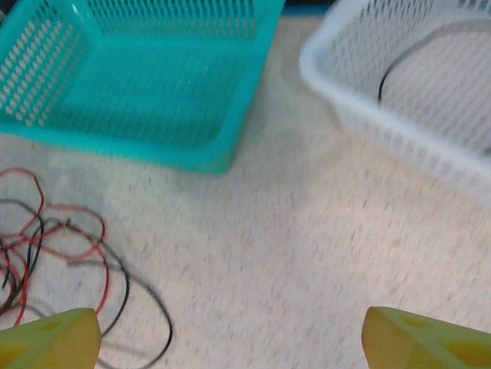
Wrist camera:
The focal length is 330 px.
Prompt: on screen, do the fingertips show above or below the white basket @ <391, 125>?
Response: below

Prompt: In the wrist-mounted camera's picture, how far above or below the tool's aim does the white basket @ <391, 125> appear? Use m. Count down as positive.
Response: -0.020

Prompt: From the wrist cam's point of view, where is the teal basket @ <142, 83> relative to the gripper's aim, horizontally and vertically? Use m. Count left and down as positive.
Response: [+0.120, -0.021]

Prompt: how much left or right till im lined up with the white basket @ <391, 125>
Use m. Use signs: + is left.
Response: -0.117

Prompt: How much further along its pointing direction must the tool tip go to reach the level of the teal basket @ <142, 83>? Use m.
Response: 0.412

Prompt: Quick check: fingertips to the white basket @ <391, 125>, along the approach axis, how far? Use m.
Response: 0.166

